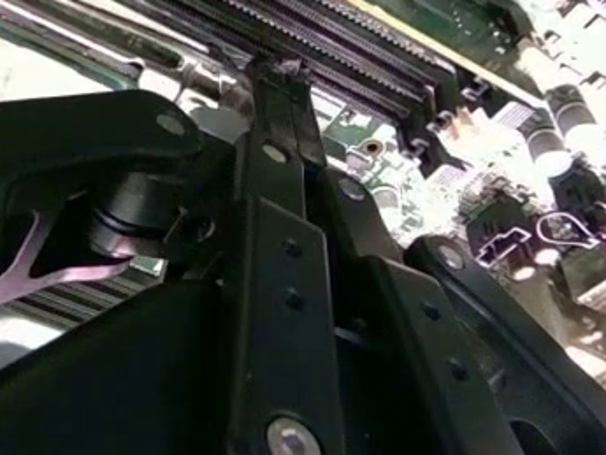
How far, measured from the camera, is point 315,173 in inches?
5.04

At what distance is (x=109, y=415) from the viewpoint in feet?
0.219

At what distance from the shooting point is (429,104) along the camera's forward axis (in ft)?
0.508

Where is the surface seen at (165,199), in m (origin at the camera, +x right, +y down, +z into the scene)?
(-0.022, -0.004, 0.108)

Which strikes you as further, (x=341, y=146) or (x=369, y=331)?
(x=341, y=146)

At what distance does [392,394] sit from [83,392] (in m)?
0.038

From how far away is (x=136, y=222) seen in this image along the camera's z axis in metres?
0.108

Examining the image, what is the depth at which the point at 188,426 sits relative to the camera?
0.071 m

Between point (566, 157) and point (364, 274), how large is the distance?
8.5 centimetres

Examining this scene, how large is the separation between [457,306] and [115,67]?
0.088m

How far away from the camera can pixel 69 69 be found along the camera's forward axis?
0.480ft

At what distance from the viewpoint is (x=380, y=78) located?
0.157m

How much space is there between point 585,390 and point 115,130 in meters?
0.077

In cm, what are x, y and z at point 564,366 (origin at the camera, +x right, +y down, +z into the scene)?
(3.8, 2.0, 11.1)

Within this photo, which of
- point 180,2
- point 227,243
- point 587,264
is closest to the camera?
point 227,243

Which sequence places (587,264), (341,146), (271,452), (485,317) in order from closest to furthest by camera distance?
(271,452) → (485,317) → (341,146) → (587,264)

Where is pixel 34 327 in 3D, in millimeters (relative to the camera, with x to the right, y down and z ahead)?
(-90, 34, 229)

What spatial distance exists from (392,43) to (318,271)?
0.078m

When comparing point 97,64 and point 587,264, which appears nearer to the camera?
point 97,64

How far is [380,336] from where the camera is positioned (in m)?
0.094

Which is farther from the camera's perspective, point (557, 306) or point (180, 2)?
point (557, 306)

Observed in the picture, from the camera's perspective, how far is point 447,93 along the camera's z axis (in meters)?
0.153
